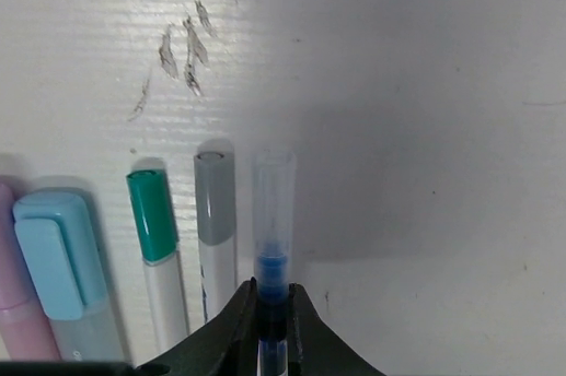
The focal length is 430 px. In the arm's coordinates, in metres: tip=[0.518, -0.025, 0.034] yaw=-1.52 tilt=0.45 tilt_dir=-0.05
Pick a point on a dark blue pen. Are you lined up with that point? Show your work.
Dark blue pen: at (273, 354)
Spot straight below the gripper: (276, 292)
Offset right in the picture ≈ -0.001 m
Offset up in the picture ≈ -0.015 m
Picture right, in the arm's axes = (cos(yaw), sin(yaw)) = (cos(-1.52), sin(-1.52)) = (0.051, -0.999)
Picture up, in the arm's axes = (-sin(yaw), cos(yaw)) = (0.999, 0.051)
Move = offset right * picture right + offset up * picture up = -0.001 * (0.051, -0.999) + (-0.015) * (0.999, 0.051) = (-0.015, 0.000) m
Target = tip + move = (0.518, -0.025) + (-0.015, 0.000) = (0.503, -0.025) m
Length of the move = sqrt((-0.015)^2 + 0.000^2) = 0.015 m
Lined up (within 0.02 m)? 0.015 < 0.02, so yes
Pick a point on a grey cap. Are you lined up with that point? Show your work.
Grey cap: at (216, 196)
Spot straight below the gripper: (276, 292)
Offset right in the picture ≈ -0.022 m
Offset up in the picture ≈ 0.029 m
Picture right, in the arm's axes = (cos(yaw), sin(yaw)) = (cos(-1.52), sin(-1.52)) = (0.051, -0.999)
Picture up, in the arm's axes = (-sin(yaw), cos(yaw)) = (0.999, 0.051)
Move = offset right * picture right + offset up * picture up = -0.022 * (0.051, -0.999) + 0.029 * (0.999, 0.051) = (0.028, 0.023) m
Target = tip + move = (0.518, -0.025) + (0.028, 0.023) = (0.546, -0.002) m
Length of the move = sqrt(0.028^2 + 0.023^2) = 0.036 m
Lined up (within 0.02 m)? 0.036 >= 0.02, so no
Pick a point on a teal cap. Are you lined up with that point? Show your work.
Teal cap: at (151, 213)
Spot straight below the gripper: (276, 292)
Offset right in the picture ≈ -0.043 m
Offset up in the picture ≈ 0.026 m
Picture right, in the arm's axes = (cos(yaw), sin(yaw)) = (cos(-1.52), sin(-1.52)) = (0.051, -0.999)
Picture up, in the arm's axes = (-sin(yaw), cos(yaw)) = (0.999, 0.051)
Move = offset right * picture right + offset up * picture up = -0.043 * (0.051, -0.999) + 0.026 * (0.999, 0.051) = (0.024, 0.044) m
Target = tip + move = (0.518, -0.025) + (0.024, 0.044) = (0.542, 0.019) m
Length of the move = sqrt(0.024^2 + 0.044^2) = 0.050 m
Lined up (within 0.02 m)? 0.050 >= 0.02, so no
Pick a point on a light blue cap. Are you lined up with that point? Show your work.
Light blue cap: at (53, 267)
Spot straight below the gripper: (276, 292)
Offset right in the picture ≈ -0.077 m
Offset up in the picture ≈ 0.010 m
Picture right, in the arm's axes = (cos(yaw), sin(yaw)) = (cos(-1.52), sin(-1.52)) = (0.051, -0.999)
Picture up, in the arm's axes = (-sin(yaw), cos(yaw)) = (0.999, 0.051)
Move = offset right * picture right + offset up * picture up = -0.077 * (0.051, -0.999) + 0.010 * (0.999, 0.051) = (0.006, 0.077) m
Target = tip + move = (0.518, -0.025) + (0.006, 0.077) = (0.524, 0.052) m
Length of the move = sqrt(0.006^2 + 0.077^2) = 0.077 m
Lined up (within 0.02 m)? 0.077 >= 0.02, so no
